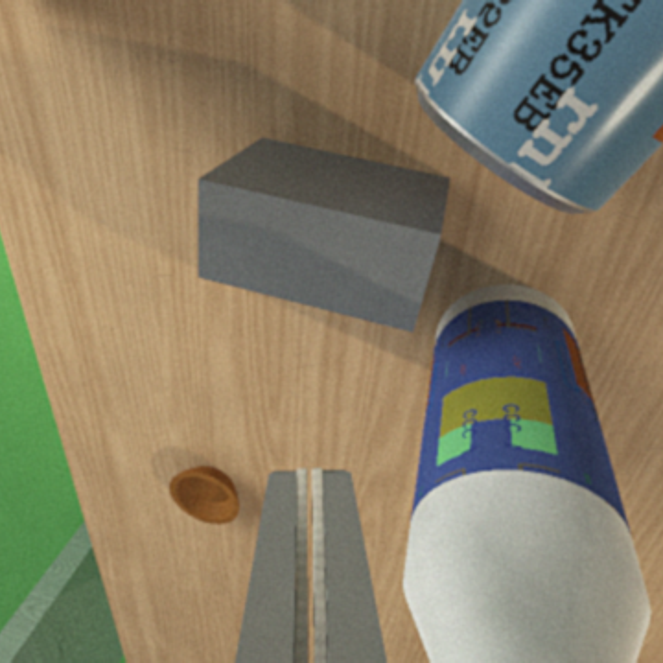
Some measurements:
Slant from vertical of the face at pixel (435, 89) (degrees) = 35
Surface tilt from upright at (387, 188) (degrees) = 0
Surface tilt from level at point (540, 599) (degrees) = 63
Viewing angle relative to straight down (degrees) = 35
